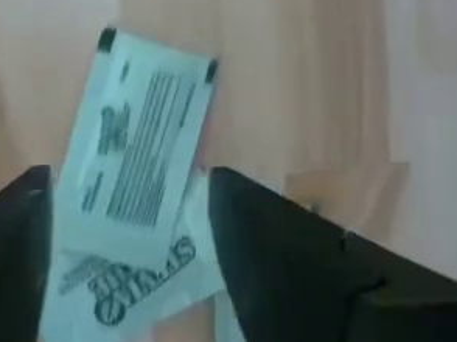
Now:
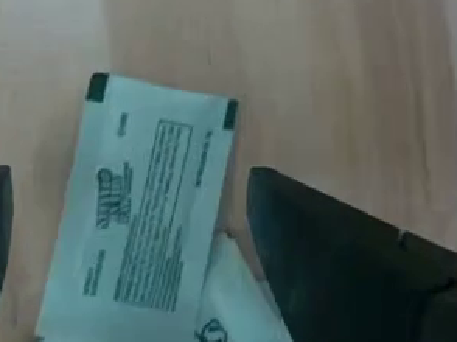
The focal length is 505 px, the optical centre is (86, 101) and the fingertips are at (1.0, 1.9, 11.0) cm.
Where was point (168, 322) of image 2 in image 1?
[149, 236]
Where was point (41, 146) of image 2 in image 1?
[55, 80]
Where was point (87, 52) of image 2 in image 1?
[100, 9]
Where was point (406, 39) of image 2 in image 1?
[352, 22]
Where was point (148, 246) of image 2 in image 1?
[138, 172]
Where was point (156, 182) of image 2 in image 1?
[148, 120]
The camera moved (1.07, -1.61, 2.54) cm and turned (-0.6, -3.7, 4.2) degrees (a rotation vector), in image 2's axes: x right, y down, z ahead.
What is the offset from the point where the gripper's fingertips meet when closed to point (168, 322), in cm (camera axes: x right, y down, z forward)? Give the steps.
In image 1: (149, 236)
Lens distortion: small
With the camera's turn undone = (149, 236) rotated by (0.6, 3.7, -4.2) degrees = (192, 226)
Shift in y = 226 − 322 = -96 px
Pixels from centre = 226 − 101 = 125 px
Depth = (focal length × move down − pixels from centre × move ahead) / shift = (505 × (-1.61) − 125 × 2.54) / (-96) = (-813.05 − 317.5) / (-96) = -1130.55 / (-96) = 11.8 cm
Right of the camera = (x − centre x) × depth / focal length = (168 − 86) × 11.8 / 505 = 1.9 cm
Down from the camera = (y − centre y) × depth / focal length = (322 − 101) × 11.8 / 505 = 5.2 cm
Offset = (right, down, depth) − fingertips = (1.9, 5.2, 11.8) − (1.0, 1.9, 11.0) = (0.9, 3.3, 0.8) cm
If I closed now, would that point be between the fingertips? no
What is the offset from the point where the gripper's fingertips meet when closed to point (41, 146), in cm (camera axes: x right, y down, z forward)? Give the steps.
In image 1: (55, 80)
Lens distortion: small
With the camera's turn undone = (55, 80) rotated by (0.6, 3.7, -4.2) degrees = (86, 76)
Shift in y = 76 − 146 = -70 px
Pixels from centre = 76 − 101 = -25 px
Depth = (focal length × move down − pixels from centre × move ahead) / shift = (505 × (-1.61) − (-25) × 2.54) / (-70) = (-813.05 − (-63.5)) / (-70) = -749.55 / (-70) = 10.7 cm
Right of the camera = (x − centre x) × depth / focal length = (41 − 86) × 10.7 / 505 = -1.0 cm
Down from the camera = (y − centre y) × depth / focal length = (146 − 101) × 10.7 / 505 = 1.0 cm
Offset = (right, down, depth) − fingertips = (-1.0, 1.0, 10.7) − (1.0, 1.9, 11.0) = (-2.0, -0.9, -0.3) cm
If I closed now, would that point be between the fingertips? yes
